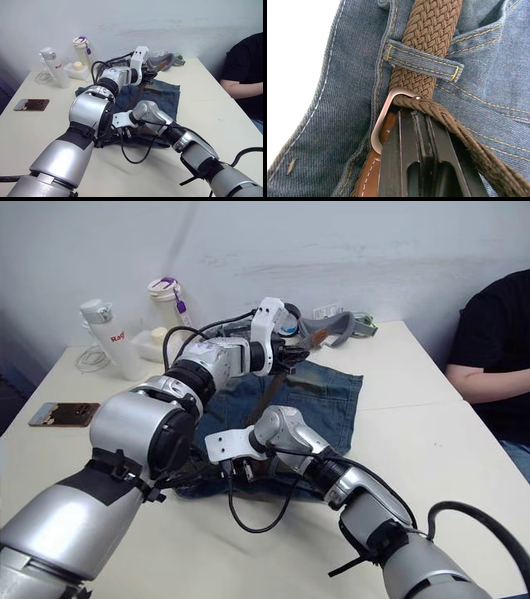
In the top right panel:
Q1. The buckle @ (384, 119) — depth? Answer in centimeters. Tell me briefly.
A1. It's 8.4 centimetres away.

Q2. Which is closer to the camera if you compare point (388, 139) and the braided belt @ (431, 37)? Tell me briefly.
A2. That would be point (388, 139).

Q3. Straight-line distance, the braided belt @ (431, 37) to the buckle @ (384, 119)? Answer in centimeters. Tell me briefly.
A3. Roughly 5.1 centimetres in a straight line.

